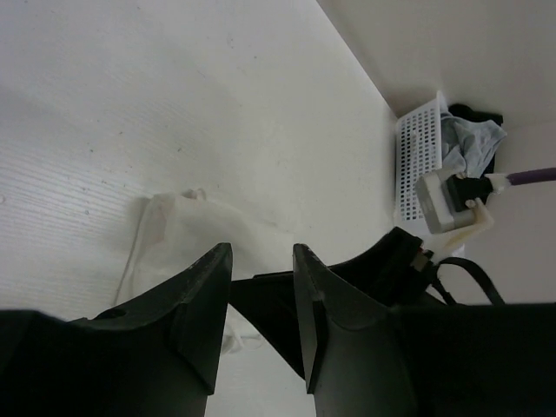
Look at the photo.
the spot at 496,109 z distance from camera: 30.7 inches
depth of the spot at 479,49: 24.8 inches
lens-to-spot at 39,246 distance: 8.5 inches
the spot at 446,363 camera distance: 1.2 inches
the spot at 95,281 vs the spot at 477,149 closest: the spot at 95,281
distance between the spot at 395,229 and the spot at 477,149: 28.3 inches
